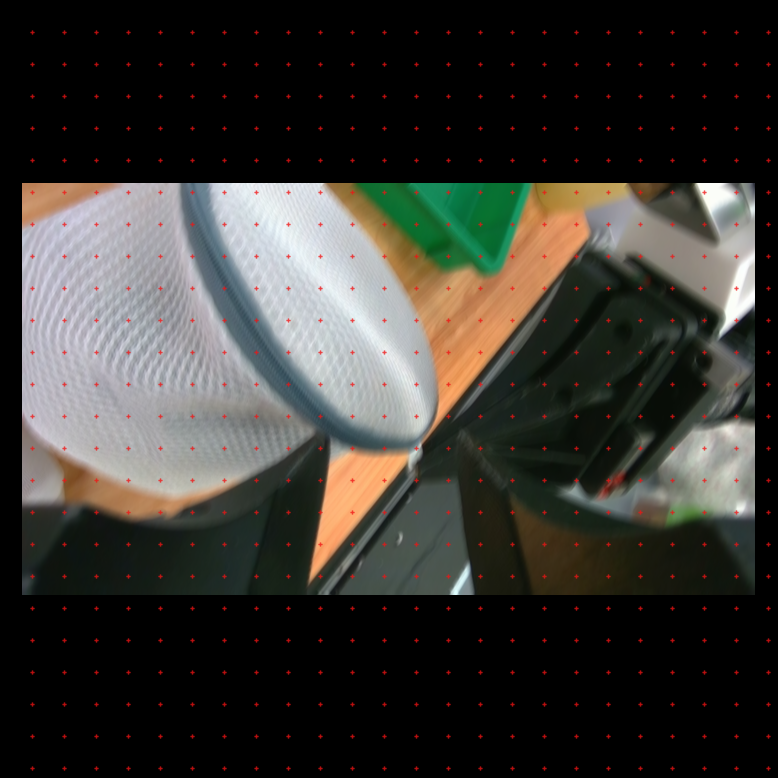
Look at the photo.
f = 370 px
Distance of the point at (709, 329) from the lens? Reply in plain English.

Its depth is about 12.8 cm.

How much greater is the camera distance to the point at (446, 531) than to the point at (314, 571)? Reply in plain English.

About 8.5 cm.

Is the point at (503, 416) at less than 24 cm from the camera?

Yes

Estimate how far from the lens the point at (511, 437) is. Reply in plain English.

I'd say 17.3 cm.

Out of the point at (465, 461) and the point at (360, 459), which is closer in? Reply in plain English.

The point at (465, 461).

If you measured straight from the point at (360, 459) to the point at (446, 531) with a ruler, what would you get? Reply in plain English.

About 13.4 cm apart.

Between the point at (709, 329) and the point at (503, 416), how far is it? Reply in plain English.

Around 7.9 cm, point to point.

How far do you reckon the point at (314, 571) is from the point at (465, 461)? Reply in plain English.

My estimate is 22.5 cm.

